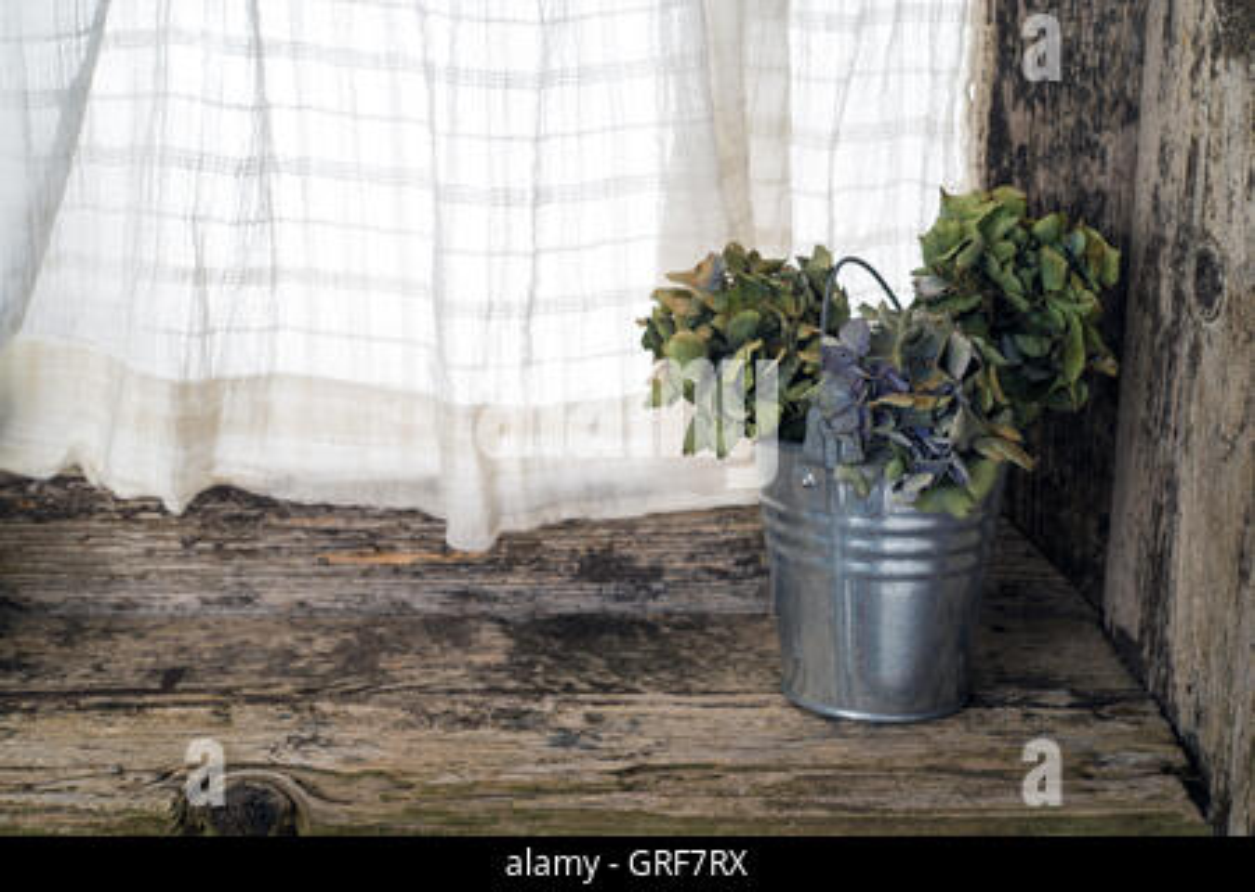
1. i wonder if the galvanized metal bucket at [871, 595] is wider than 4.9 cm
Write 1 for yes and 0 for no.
1
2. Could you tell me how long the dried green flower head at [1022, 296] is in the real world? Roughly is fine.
About 12 cm.
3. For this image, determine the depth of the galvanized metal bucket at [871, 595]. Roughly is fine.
About 105 cm.
